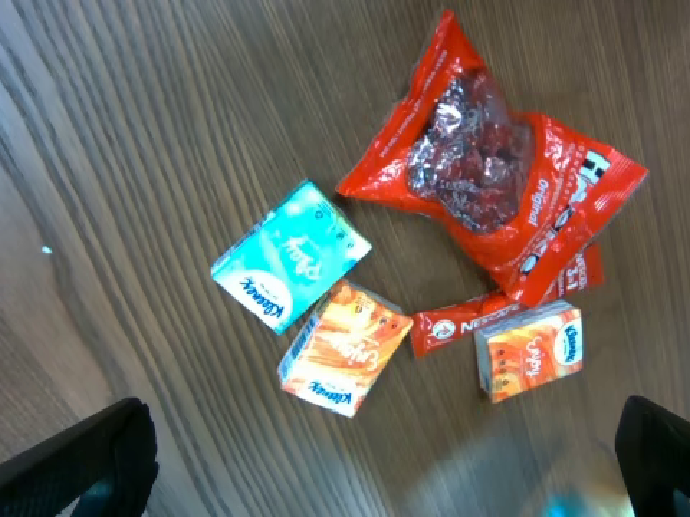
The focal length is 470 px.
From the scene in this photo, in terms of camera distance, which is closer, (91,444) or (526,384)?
(91,444)

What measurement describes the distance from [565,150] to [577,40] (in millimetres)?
77

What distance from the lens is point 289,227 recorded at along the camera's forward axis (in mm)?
252

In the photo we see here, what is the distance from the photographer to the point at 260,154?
266 millimetres

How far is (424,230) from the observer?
0.298 m

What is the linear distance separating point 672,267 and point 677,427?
345 mm

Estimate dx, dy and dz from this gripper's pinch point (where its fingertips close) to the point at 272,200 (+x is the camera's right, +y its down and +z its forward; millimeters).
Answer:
(-49, -67, 179)

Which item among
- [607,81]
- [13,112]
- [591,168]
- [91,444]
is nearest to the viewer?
[91,444]

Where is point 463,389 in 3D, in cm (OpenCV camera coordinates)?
(8.8, 9.7, 33.7)

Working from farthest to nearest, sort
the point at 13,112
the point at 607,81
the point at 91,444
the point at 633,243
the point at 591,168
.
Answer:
the point at 633,243
the point at 607,81
the point at 591,168
the point at 13,112
the point at 91,444

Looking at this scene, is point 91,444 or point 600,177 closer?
point 91,444

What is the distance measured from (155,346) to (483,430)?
0.241 m

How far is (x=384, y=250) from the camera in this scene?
0.296 m

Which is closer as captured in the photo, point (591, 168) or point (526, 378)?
point (591, 168)

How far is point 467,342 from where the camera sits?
32.6cm

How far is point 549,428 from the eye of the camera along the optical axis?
365 mm

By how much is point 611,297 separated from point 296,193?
0.258m

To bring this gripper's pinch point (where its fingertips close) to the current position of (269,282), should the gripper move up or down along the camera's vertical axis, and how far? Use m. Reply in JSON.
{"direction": "up", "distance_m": 0.021}

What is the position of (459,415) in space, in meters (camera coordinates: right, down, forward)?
(0.086, 0.118, 0.342)

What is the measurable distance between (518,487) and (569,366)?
0.409 ft

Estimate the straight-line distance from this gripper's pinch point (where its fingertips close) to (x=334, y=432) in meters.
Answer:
0.245

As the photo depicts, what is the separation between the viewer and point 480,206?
26.0 cm

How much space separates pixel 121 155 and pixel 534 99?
24.5 cm

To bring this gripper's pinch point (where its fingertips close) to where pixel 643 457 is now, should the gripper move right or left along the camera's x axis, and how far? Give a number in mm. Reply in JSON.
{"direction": "right", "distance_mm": 48}

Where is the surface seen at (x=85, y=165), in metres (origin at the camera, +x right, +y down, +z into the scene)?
(-0.133, -0.048, 0.251)

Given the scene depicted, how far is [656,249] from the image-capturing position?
34.1cm

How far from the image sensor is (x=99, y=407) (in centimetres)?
28.6
